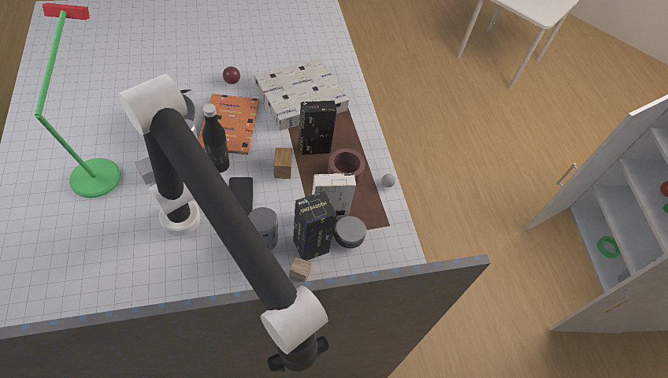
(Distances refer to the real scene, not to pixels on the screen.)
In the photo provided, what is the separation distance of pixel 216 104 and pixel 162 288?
0.61 metres

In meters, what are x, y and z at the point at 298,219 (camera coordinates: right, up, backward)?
(-0.084, -0.071, -1.074)

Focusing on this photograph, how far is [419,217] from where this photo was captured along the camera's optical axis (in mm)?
2194

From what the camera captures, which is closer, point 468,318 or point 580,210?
point 468,318

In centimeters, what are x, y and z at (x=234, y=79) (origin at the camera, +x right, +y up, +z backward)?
(-32.0, 35.3, -146.7)

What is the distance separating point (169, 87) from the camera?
0.75 metres

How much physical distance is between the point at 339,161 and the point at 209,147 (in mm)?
378

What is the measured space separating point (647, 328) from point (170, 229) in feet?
6.53

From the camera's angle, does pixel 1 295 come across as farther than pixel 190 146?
Yes

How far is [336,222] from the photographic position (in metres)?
1.21

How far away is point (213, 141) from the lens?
1.19 metres

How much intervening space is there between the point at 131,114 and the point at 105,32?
1035 mm

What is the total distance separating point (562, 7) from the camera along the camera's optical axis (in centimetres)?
251.3

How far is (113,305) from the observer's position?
1062 millimetres

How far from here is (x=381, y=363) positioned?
1507 millimetres

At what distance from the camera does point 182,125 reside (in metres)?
0.75

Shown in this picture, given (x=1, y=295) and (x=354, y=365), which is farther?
(x=354, y=365)
